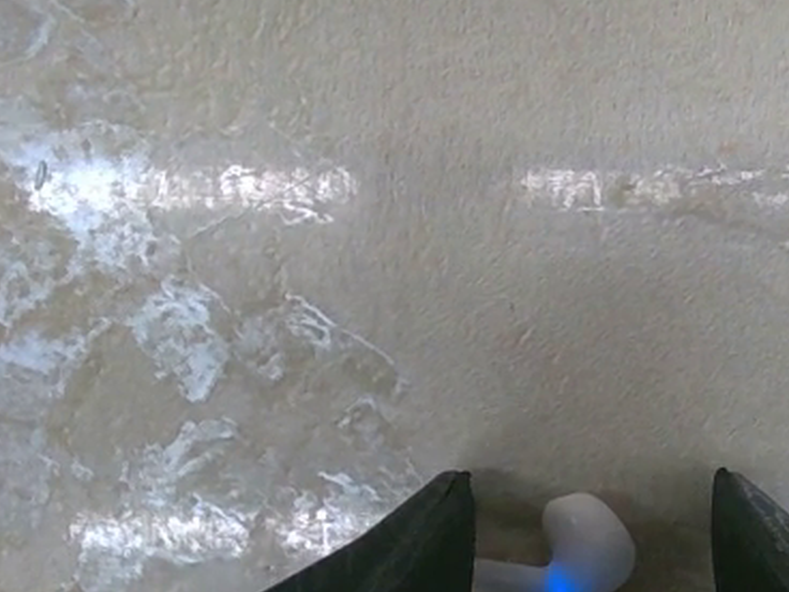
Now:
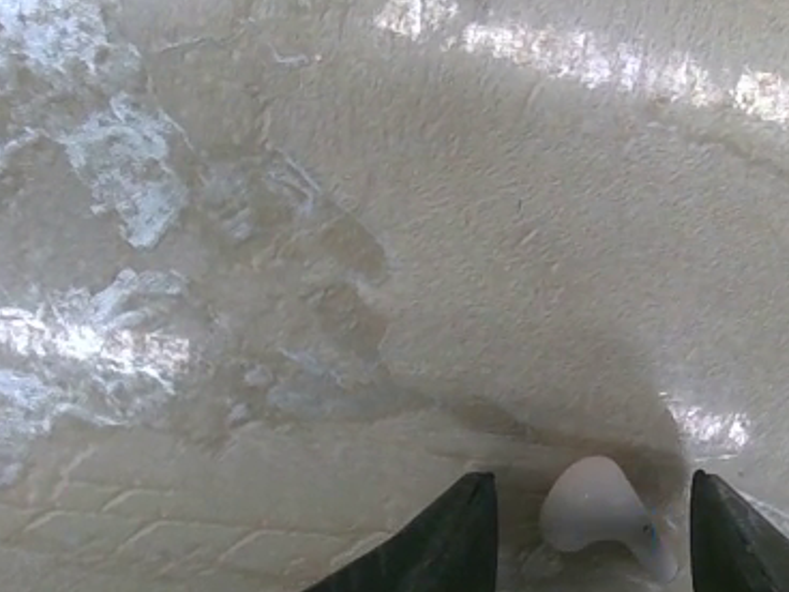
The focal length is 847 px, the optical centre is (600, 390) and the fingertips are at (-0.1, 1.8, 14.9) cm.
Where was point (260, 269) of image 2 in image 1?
[295, 404]
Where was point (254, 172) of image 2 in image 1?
[279, 321]
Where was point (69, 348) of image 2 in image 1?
[150, 498]
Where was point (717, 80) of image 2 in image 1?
[676, 158]
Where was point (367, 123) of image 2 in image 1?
[367, 260]
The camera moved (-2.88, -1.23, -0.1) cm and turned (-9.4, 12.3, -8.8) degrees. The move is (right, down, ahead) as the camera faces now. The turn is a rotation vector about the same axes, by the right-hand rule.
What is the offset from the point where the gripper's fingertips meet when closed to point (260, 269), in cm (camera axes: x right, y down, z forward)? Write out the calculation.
In image 1: (295, 404)
Lens distortion: small
Without the rotation = (295, 404) rotated by (9.4, -12.3, 8.8) degrees = (75, 189)
Shift in x = 75 - 260 = -185 px
Pixels from centre = 75 - 600 = -525 px
Depth = (focal length · move right - pixels from centre · move ahead) / shift = (847 · (-2.88) - (-525) · (-0.1)) / (-185) = (-2439.36 - 52.5) / (-185) = -2491.86 / (-185) = 13.5 cm
Right of the camera = (x - centre x) · depth / focal length = (260 - 600) · 13.5 / 847 = -5.4 cm
Down from the camera = (y - centre y) · depth / focal length = (269 - 390) · 13.5 / 847 = -1.9 cm
Offset = (right, down, depth) - fingertips = (-5.4, -1.9, 13.5) - (-0.1, 1.8, 14.9) = (-5.3, -3.7, -1.4) cm
Between the fingers? no
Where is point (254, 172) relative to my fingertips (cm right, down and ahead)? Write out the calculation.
In image 1: (279, 321)
Lens distortion: small
Without the rotation = (279, 321) rotated by (9.4, -12.3, 8.8) degrees = (62, 89)
Shift in x = 62 - 254 = -192 px
Pixels from centre = 62 - 600 = -538 px
Depth = (focal length · move right - pixels from centre · move ahead) / shift = (847 · (-2.88) - (-538) · (-0.1)) / (-192) = (-2439.36 - 53.8) / (-192) = -2493.16 / (-192) = 13.0 cm
Right of the camera = (x - centre x) · depth / focal length = (254 - 600) · 13.0 / 847 = -5.3 cm
Down from the camera = (y - centre y) · depth / focal length = (172 - 390) · 13.0 / 847 = -3.3 cm
Offset = (right, down, depth) - fingertips = (-5.3, -3.3, 13.0) - (-0.1, 1.8, 14.9) = (-5.2, -5.1, -1.9) cm
Between the fingers? no
